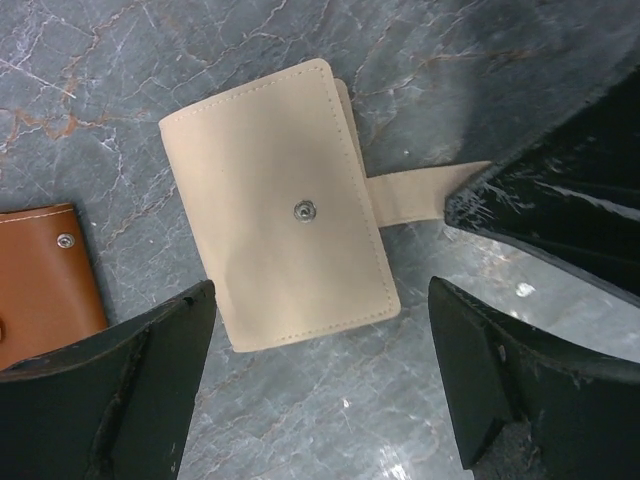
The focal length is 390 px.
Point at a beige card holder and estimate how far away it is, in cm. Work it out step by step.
Position in the image: (281, 200)
Edges: (294, 66), (383, 319)
Size in pixels = √((383 - 294)² + (319 - 66)²) = 268 px
Real size ≈ 10.5 cm
Depth = focal length × real size / size in pixels = 390 × 10.5 / 268 = 15.3 cm
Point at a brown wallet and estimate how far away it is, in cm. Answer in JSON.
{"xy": [40, 285], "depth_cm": 17.7}
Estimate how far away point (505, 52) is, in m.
0.150
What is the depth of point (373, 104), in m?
0.159
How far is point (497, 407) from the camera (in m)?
0.090
